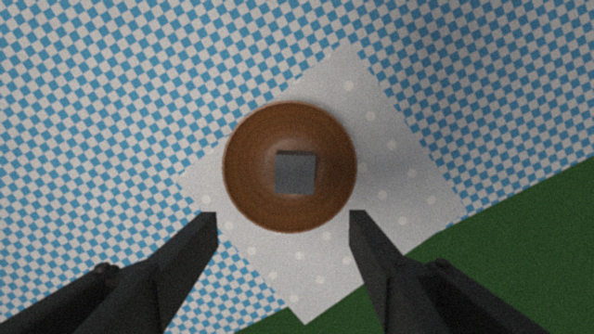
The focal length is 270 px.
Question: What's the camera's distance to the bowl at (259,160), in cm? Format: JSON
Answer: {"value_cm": 37.4}

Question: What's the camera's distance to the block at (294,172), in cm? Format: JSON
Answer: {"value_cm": 32.9}

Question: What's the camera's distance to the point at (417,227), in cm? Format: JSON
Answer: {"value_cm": 40.1}

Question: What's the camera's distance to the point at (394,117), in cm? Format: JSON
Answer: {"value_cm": 37.2}

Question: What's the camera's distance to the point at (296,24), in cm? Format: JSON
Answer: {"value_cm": 34.9}

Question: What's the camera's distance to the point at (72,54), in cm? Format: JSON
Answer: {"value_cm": 35.1}

